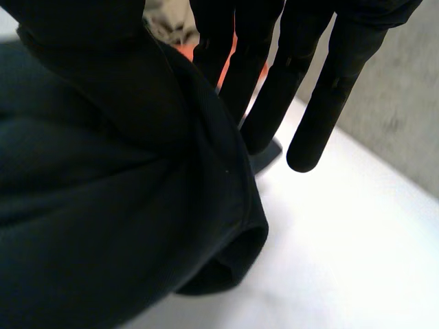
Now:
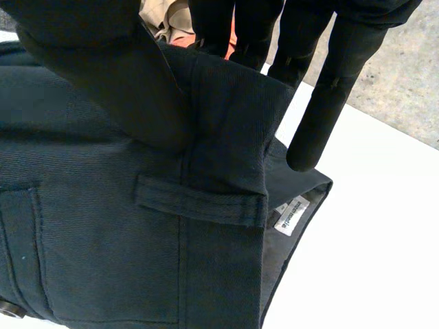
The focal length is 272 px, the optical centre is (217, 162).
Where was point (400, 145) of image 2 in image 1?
[420, 203]
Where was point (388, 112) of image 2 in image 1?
[410, 164]
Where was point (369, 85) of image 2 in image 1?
[392, 132]
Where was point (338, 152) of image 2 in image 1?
[349, 199]
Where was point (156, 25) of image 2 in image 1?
[172, 25]
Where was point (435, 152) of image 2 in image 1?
out of view
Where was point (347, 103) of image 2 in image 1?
[365, 145]
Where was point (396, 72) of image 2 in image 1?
[425, 121]
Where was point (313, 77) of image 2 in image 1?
hidden
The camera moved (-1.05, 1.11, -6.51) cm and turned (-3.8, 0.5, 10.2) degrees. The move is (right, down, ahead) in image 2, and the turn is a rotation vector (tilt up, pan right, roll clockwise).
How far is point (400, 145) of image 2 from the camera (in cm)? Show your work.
In image 1: (420, 203)
Lens distortion: small
Corrected for the turn = (420, 203) rotated by (3.8, -0.5, -10.2) degrees = (418, 149)
Shift in x = 418 − 400 = 18 px
Pixels from centre = 418 − 217 = 201 px
Depth = (focal length × move right − pixels from centre × move ahead) / shift = (272 × (-1.05) − 201 × (-6.51)) / 18 = (-285.6 − (-1308.51)) / 18 = 1022.91 / 18 = 56.8 cm
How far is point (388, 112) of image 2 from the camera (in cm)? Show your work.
In image 1: (410, 164)
Lens distortion: small
Corrected for the turn = (410, 164) rotated by (3.8, -0.5, -10.2) degrees = (403, 112)
Shift in x = 403 − 388 = 15 px
Pixels from centre = 403 − 217 = 186 px
Depth = (focal length × move right − pixels from centre × move ahead) / shift = (272 × (-1.05) − 186 × (-6.51)) / 15 = (-285.6 − (-1210.86)) / 15 = 925.26 / 15 = 61.7 cm
